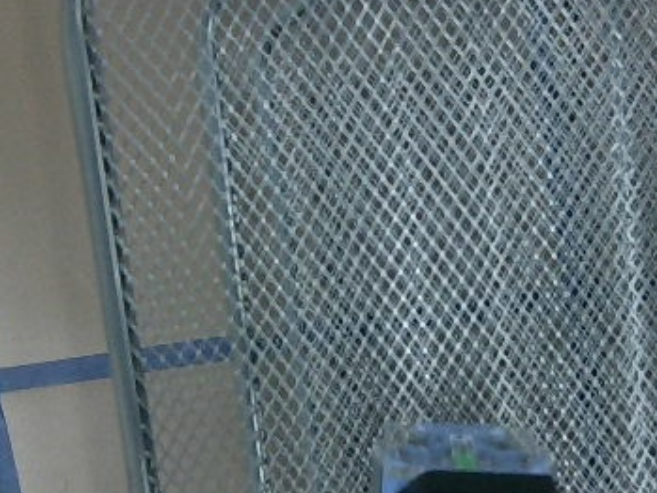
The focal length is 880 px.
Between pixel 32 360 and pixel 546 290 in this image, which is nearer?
pixel 546 290

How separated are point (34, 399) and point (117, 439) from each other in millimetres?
36

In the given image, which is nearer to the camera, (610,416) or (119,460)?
(610,416)

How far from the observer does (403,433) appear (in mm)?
215

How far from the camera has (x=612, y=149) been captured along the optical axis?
305mm

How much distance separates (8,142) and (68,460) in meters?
0.128

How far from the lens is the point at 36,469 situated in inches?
14.37

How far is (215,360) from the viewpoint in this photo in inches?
13.96

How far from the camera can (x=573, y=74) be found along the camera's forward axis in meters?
0.301

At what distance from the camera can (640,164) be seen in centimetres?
30.5

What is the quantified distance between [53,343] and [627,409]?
8.77 inches

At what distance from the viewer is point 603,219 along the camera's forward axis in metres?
0.307

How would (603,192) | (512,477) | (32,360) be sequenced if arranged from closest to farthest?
(512,477), (603,192), (32,360)

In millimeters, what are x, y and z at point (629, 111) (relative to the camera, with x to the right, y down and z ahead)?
(106, -48, 302)

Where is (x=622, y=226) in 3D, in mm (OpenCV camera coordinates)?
(105, -7, 307)

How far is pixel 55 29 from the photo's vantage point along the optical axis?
34.1cm

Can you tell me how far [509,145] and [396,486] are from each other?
0.159m
